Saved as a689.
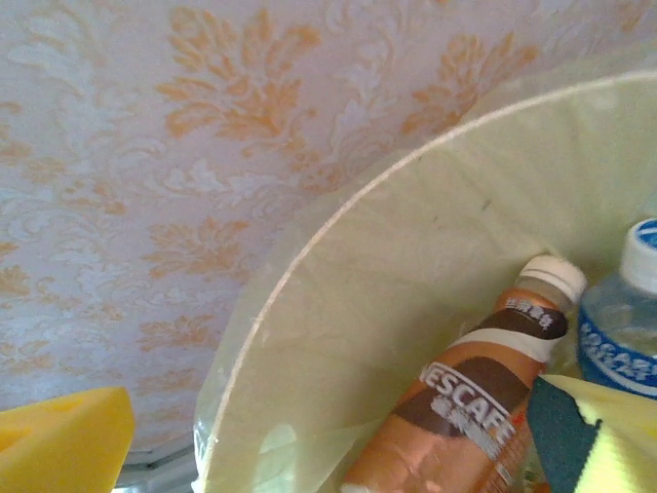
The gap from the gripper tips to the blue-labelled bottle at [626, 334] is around 6.1 in.
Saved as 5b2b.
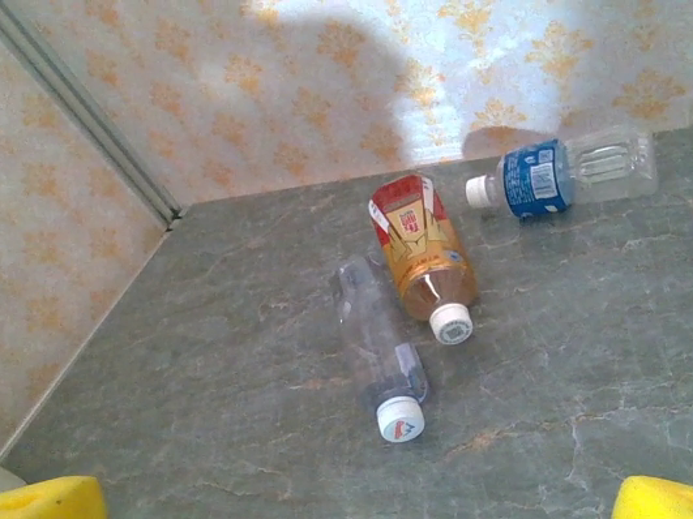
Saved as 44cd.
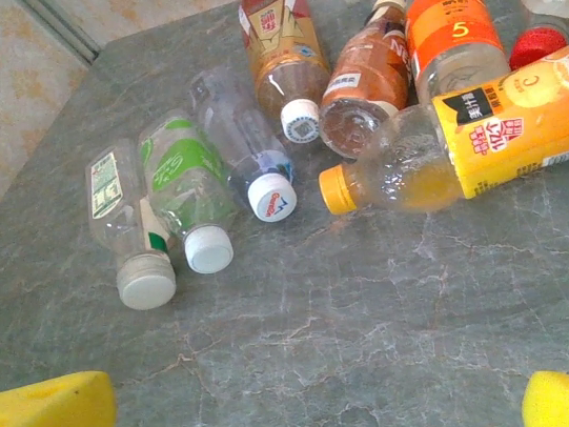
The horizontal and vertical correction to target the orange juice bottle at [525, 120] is 4.1 in to the right and 1.4 in up.
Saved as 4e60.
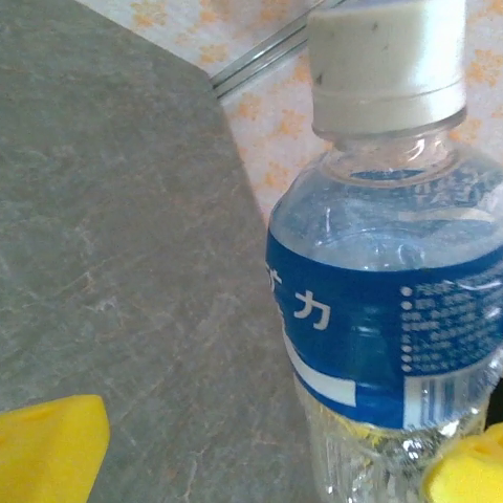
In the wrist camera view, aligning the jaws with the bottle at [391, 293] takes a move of 0.6 in to the right and 1.2 in up.
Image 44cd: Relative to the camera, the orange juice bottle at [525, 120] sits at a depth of 8.2 in.
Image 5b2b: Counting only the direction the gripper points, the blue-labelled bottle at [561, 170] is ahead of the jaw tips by 14.6 in.
